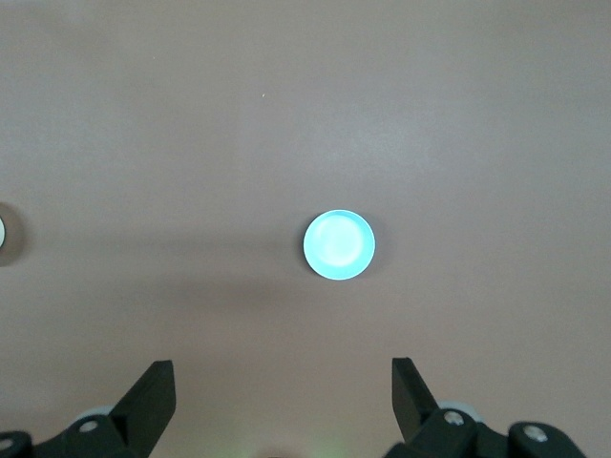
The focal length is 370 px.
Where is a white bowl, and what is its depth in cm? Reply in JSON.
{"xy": [1, 235], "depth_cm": 66.2}
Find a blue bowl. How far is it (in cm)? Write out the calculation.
Location: (339, 244)
Edges: (303, 245), (375, 245)
Size in pixels = 375 − 303 = 72 px
True size ≈ 12.4 cm
Distance from the camera = focal length × true size ÷ size in pixels = 370 × 12.4 ÷ 72 = 63.7 cm
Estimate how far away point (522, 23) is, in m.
0.608
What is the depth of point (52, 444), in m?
0.104
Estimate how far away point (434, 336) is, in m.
0.687
